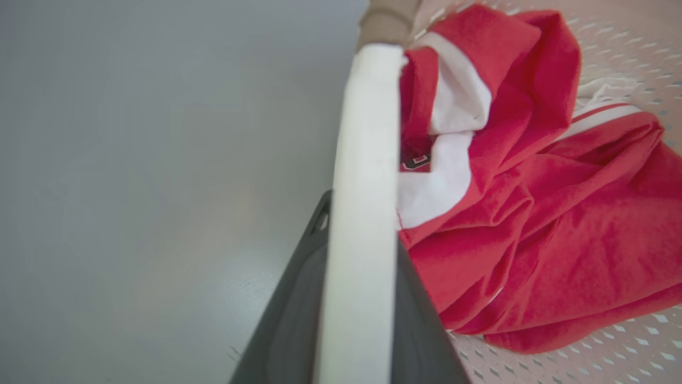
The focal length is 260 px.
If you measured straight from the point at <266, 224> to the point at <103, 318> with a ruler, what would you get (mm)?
142 millimeters

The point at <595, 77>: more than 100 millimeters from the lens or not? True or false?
true

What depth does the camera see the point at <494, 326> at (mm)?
152 millimeters

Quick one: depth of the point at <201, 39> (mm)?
174 millimeters

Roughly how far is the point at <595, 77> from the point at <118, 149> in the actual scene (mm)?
332 millimeters

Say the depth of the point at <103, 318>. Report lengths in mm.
187 millimeters

